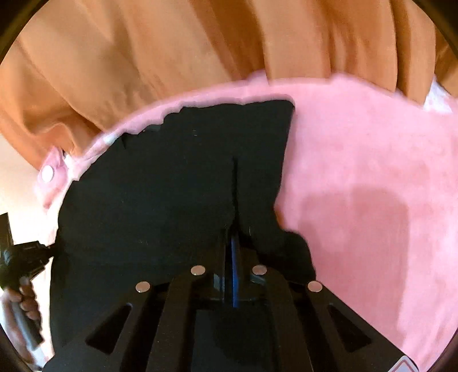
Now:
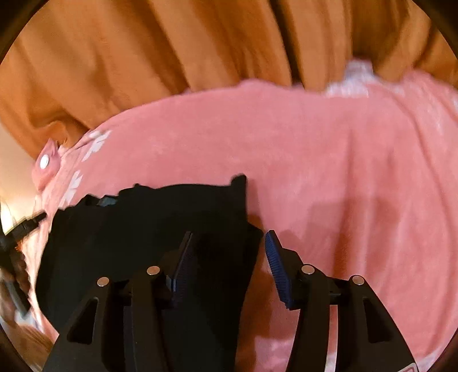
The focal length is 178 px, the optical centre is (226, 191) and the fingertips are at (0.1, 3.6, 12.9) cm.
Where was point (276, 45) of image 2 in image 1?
[387, 37]
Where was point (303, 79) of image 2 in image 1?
[407, 87]
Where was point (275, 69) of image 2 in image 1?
[380, 67]
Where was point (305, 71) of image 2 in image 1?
[413, 77]
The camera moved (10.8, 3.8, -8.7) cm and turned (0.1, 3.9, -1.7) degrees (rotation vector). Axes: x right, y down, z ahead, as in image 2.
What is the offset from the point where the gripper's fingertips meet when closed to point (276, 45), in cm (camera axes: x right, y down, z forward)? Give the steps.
Same point in image 1: (387, 37)
Lens distortion: too large to triangulate
Depth by eye ≈ 17.9 cm
Right of the camera ≈ 7.0 cm
Down from the camera ≈ -20.5 cm
Offset = (right, down, depth) - fingertips = (7.0, -20.5, 17.9) - (0.1, 3.6, 12.9) = (6.9, -24.1, 5.0) cm
Would closing now pinch that exact spot? no
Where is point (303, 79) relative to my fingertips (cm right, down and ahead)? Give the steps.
Same point in image 1: (407, 87)
Lens distortion: too large to triangulate
Depth by eye ≈ 20.9 cm
Right of the camera ≈ 11.5 cm
Down from the camera ≈ -16.7 cm
Offset = (right, down, depth) - fingertips = (11.5, -16.7, 20.9) - (0.1, 3.6, 12.9) = (11.4, -20.3, 8.0) cm
Would closing now pinch that exact spot? no
